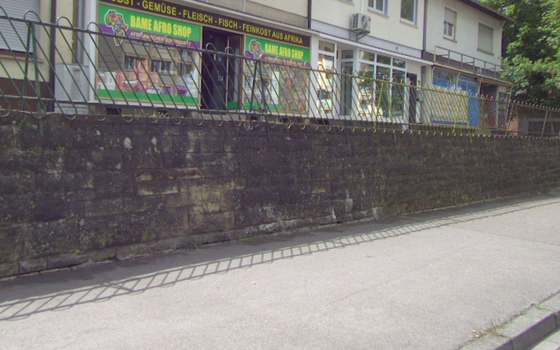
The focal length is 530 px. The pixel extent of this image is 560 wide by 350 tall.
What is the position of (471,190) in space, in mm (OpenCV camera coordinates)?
(4146, 298, 12778)

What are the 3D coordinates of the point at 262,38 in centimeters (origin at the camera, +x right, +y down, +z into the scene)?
(-51, -367, 1493)

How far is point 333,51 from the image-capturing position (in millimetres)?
17780

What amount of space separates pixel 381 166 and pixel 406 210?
1.11 m

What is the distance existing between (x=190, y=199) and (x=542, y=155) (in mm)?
13821

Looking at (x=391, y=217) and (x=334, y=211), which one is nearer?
(x=334, y=211)

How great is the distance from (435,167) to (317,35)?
714cm

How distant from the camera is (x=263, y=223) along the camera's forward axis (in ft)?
23.3

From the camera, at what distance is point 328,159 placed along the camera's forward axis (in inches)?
333

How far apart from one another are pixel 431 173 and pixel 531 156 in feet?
20.8

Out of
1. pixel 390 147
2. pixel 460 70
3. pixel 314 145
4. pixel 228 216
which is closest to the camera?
pixel 228 216

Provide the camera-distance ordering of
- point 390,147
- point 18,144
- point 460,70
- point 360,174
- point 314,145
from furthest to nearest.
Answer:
1. point 460,70
2. point 390,147
3. point 360,174
4. point 314,145
5. point 18,144

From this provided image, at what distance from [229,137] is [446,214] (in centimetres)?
502

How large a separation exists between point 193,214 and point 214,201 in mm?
387

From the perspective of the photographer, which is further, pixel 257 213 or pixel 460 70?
pixel 460 70

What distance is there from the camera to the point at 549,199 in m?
14.1

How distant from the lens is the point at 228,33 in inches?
575

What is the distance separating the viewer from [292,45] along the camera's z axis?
16.1 meters

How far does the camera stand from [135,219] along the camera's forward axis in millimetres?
5474

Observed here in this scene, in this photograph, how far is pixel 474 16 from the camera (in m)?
28.0

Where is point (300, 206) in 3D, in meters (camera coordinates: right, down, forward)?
(0.27, 0.43, 7.81)

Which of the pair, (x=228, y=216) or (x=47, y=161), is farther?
(x=228, y=216)

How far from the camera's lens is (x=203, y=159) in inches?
252
